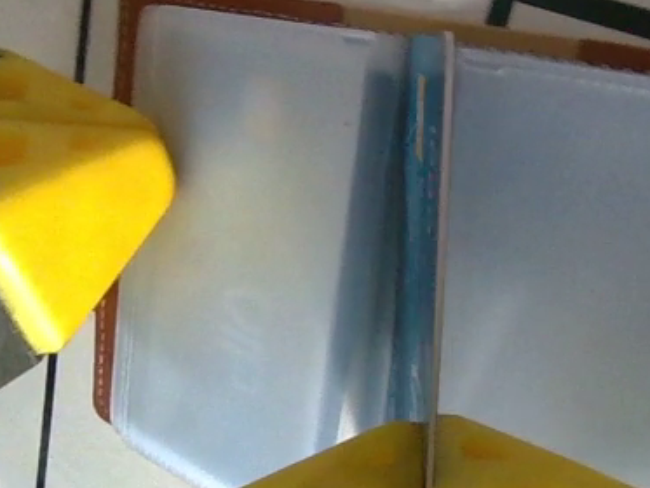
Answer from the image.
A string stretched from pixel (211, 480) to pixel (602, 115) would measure 10.4cm.
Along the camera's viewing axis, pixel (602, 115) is 9.0cm out.
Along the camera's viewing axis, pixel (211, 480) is 14.4cm out.
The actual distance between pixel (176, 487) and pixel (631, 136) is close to 14.0cm.
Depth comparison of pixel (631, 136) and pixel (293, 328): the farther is pixel (293, 328).
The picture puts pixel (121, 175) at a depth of 12.4cm.
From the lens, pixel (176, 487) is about 17.8cm away.
